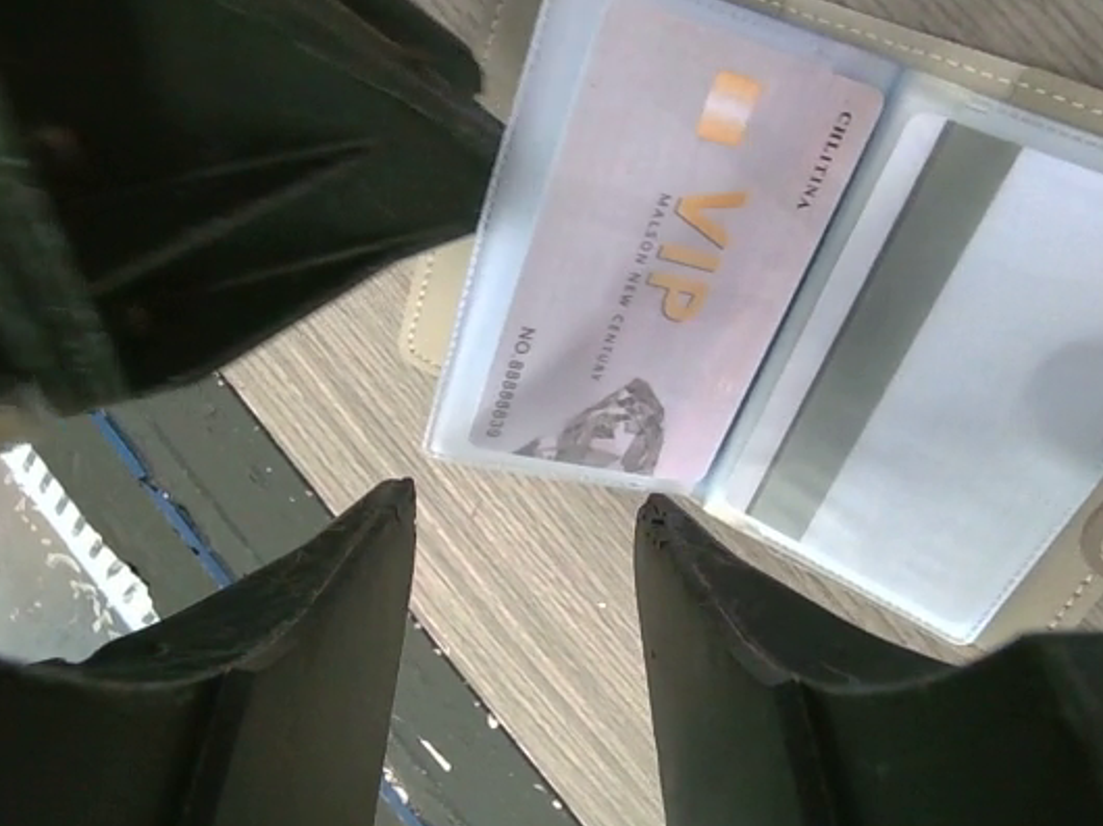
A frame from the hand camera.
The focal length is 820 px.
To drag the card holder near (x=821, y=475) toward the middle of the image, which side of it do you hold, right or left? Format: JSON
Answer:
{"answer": "left"}
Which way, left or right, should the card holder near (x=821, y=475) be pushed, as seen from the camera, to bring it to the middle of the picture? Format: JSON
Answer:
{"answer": "left"}
